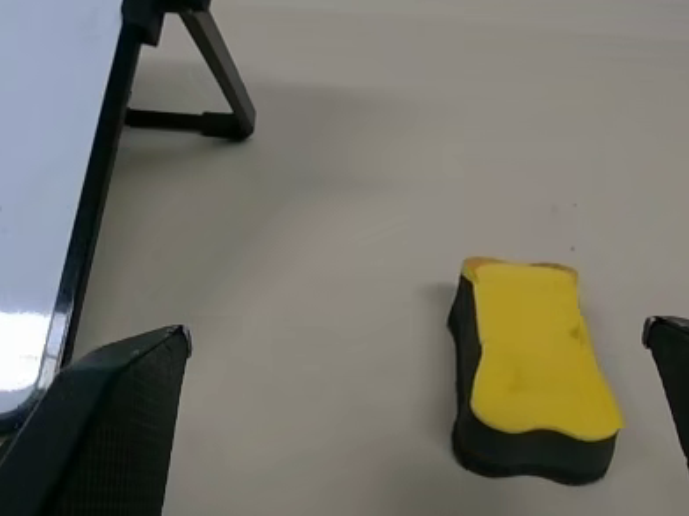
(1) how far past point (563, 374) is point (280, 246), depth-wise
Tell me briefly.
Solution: 7.4 cm farther.
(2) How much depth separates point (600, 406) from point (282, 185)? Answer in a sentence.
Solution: Point (282, 185) is 11.4 cm farther back.
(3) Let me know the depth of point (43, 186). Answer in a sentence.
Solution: It's roughly 19.4 cm from the lens.
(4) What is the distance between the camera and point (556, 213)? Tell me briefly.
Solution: Roughly 29.0 cm.
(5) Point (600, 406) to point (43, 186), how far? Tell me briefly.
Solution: Somewhere around 16.2 cm.
